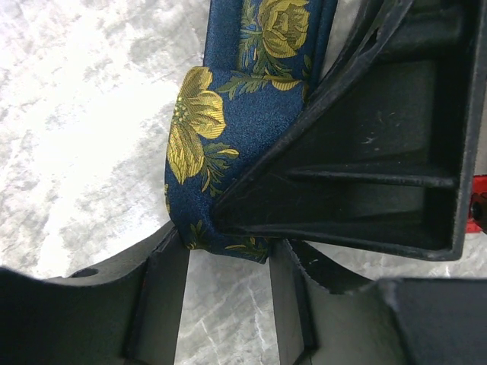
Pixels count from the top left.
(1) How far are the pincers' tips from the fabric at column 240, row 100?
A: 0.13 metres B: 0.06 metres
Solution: B
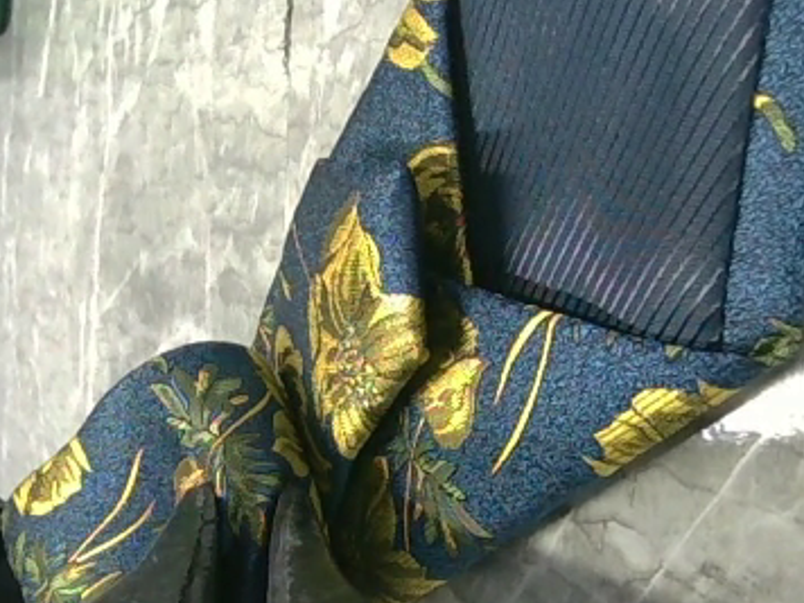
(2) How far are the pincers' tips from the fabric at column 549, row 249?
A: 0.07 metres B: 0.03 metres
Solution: A
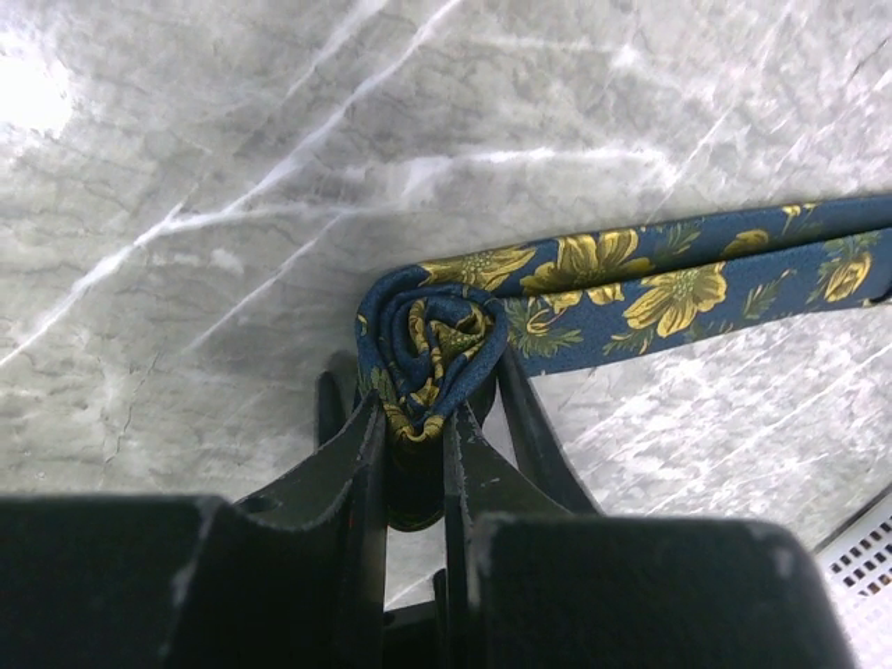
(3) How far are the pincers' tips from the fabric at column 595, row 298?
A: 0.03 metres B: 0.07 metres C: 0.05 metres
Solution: B
